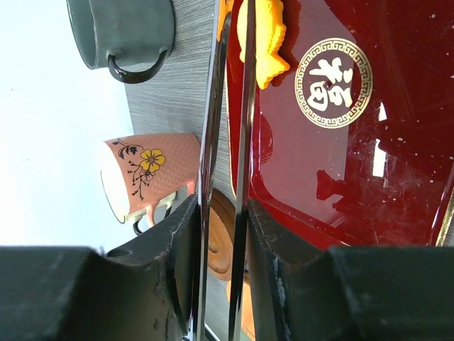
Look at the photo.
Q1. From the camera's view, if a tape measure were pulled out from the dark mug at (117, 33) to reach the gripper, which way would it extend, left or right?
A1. right

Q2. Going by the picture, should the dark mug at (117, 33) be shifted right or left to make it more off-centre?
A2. left

